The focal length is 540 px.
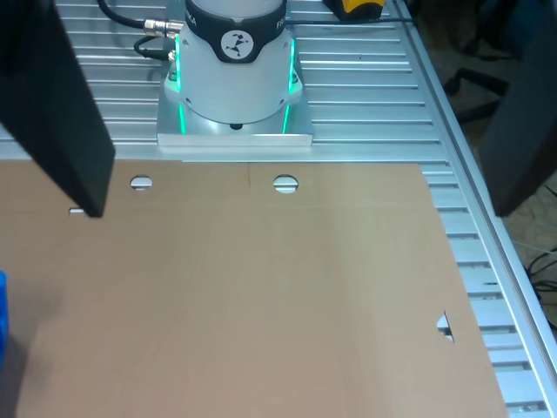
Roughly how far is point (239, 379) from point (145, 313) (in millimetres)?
114

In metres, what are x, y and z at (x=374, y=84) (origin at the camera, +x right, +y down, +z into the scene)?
(0.141, -0.186, 0.813)

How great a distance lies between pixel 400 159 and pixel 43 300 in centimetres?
45.8

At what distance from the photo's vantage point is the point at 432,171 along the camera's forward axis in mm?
704

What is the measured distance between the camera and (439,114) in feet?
2.57

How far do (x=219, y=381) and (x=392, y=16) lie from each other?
71.9cm

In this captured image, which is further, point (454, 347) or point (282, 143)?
point (282, 143)

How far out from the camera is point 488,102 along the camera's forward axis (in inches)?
90.81

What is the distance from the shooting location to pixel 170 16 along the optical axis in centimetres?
84.9

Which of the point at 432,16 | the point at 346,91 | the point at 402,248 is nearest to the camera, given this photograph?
the point at 402,248

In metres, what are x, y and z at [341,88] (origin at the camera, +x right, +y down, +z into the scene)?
(0.090, -0.178, 0.801)

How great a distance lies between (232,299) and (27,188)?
27.3 centimetres

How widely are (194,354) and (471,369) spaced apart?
0.871 ft

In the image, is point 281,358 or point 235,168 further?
point 235,168

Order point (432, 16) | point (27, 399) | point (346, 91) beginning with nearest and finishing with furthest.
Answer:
point (27, 399) → point (346, 91) → point (432, 16)

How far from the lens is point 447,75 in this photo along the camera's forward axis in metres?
2.42

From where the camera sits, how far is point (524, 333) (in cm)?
55.6

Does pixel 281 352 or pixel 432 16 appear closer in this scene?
pixel 281 352

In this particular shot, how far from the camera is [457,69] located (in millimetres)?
2457

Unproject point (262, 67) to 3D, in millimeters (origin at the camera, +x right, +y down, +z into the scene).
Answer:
(-22, -169, 649)

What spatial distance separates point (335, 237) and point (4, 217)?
36.3cm

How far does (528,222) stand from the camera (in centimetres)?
187.7

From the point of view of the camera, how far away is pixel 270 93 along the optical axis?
692mm
